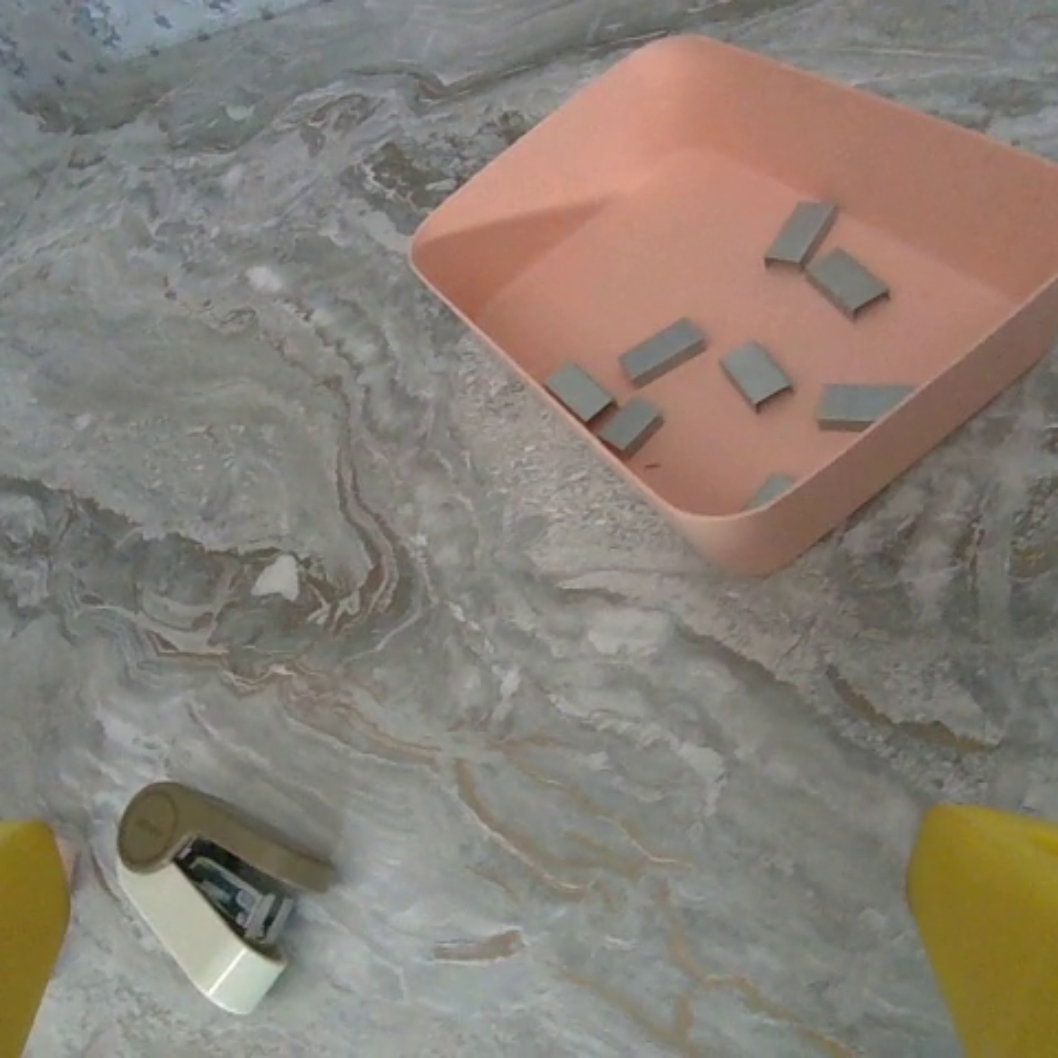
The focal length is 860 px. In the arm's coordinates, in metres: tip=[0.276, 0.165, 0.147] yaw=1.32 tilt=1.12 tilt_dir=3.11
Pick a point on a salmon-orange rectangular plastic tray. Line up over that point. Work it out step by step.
Salmon-orange rectangular plastic tray: pixel (631, 219)
Where the gripper would land: (731, 1001)
Offset right in the image ≈ 0.012 m, ignoring height (the point only appears left of the landing spot because of the viewpoint)
Offset up in the image ≈ 0.265 m
Image right, in the arm's axes = (cos(yaw), sin(yaw)) = (cos(1.32), sin(1.32)) = (0.248, 0.969)
Image up, in the arm's axes = (-sin(yaw), cos(yaw)) = (-0.969, 0.248)
Move = offset right × image right + offset up × image up = 0.012 × (0.248, 0.969) + 0.265 × (-0.969, 0.248) = (-0.254, 0.077) m
Goal = tip + move = (0.276, 0.165) + (-0.254, 0.077) = (0.022, 0.242) m
Length of the move = √((-0.254)² + 0.077²) = 0.265 m
Lined up before moving (within 0.02 m)? 0.265 ≥ 0.02, so no
